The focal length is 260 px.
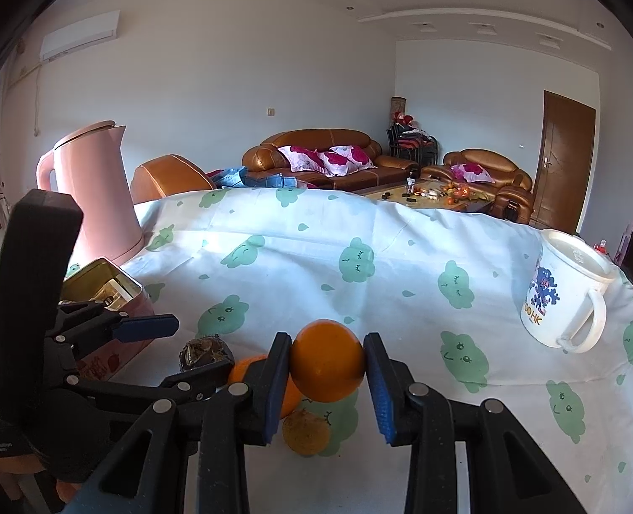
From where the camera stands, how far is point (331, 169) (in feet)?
8.185

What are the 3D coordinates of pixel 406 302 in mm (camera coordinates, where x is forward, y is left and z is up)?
(244, -90, -45)

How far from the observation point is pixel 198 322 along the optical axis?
0.220 m

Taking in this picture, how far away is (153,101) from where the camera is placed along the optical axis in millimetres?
1699

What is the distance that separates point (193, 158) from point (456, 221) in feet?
8.365

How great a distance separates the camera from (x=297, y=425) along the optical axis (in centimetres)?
12.1

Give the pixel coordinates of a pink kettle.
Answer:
(93, 194)

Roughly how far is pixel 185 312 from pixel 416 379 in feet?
0.728

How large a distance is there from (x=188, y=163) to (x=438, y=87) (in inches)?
157.50

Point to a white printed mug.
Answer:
[566, 295]

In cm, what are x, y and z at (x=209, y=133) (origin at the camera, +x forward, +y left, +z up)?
(223.0, 107.6, 125.9)

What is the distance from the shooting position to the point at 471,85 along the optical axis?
277.4 centimetres

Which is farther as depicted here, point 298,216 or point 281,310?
point 298,216

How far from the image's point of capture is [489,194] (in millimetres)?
2303

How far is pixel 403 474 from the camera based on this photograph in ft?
0.337

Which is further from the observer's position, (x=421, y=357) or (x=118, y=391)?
(x=421, y=357)

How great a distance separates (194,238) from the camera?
36.3cm

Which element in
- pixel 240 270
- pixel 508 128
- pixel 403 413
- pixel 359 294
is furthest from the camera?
pixel 508 128

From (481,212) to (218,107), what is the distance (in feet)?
8.520
